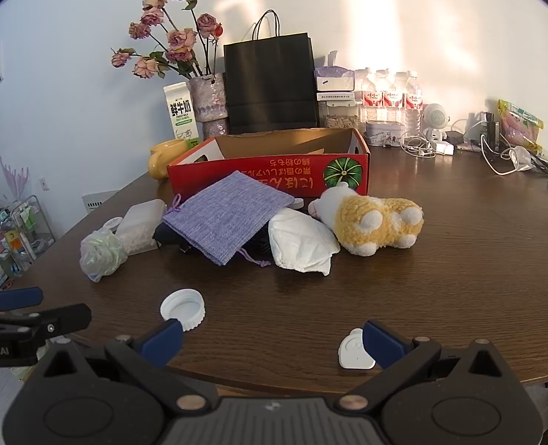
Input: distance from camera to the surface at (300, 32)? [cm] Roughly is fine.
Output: 71 cm
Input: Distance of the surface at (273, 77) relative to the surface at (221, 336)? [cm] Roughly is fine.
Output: 71 cm
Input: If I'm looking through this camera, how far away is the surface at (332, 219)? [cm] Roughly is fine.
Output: 30 cm
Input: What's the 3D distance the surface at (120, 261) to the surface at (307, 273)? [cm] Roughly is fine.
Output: 24 cm
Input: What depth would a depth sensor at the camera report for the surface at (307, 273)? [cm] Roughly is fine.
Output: 27 cm
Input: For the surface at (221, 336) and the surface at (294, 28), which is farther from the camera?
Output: the surface at (294, 28)
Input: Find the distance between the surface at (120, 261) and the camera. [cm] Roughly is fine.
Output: 32 cm
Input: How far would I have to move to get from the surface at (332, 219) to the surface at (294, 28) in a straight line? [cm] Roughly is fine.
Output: 73 cm
